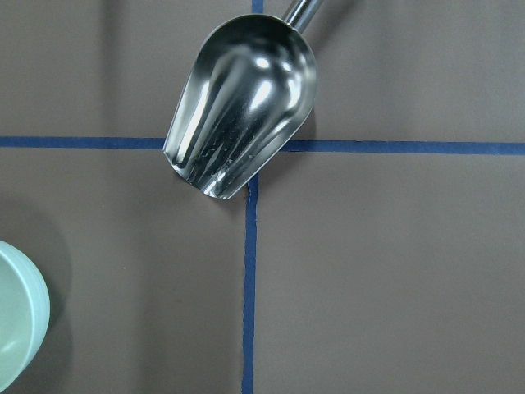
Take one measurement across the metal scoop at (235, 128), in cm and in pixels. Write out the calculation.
Physical size: about 14.8 cm
Edge pixels: (210, 196), (278, 18)
Size in the image = sqrt((278 - 210)^2 + (196 - 18)^2) = 191 px
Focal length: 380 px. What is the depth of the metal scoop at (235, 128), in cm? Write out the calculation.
Distance = focal length * physical size / size in the image = 380 * 14.8 / 191 = 29.4 cm
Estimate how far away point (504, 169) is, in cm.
31.4
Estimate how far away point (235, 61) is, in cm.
30.0
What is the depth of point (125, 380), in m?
0.34
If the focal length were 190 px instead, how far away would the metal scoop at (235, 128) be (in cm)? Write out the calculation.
Distance = focal length * physical size / size in the image = 190 * 14.8 / 191 = 14.7 cm
